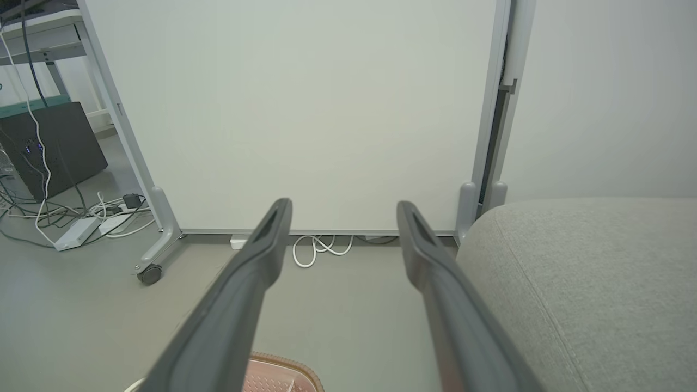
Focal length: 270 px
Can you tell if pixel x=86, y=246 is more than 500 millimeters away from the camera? yes
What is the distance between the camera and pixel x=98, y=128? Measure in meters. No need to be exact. 2.41 meters
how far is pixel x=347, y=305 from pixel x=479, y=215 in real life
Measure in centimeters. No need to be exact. 46 centimeters
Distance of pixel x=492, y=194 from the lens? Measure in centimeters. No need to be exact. 73 centimeters
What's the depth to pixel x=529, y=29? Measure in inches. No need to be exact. 21 inches
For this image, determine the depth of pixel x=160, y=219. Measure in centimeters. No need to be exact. 92 centimeters
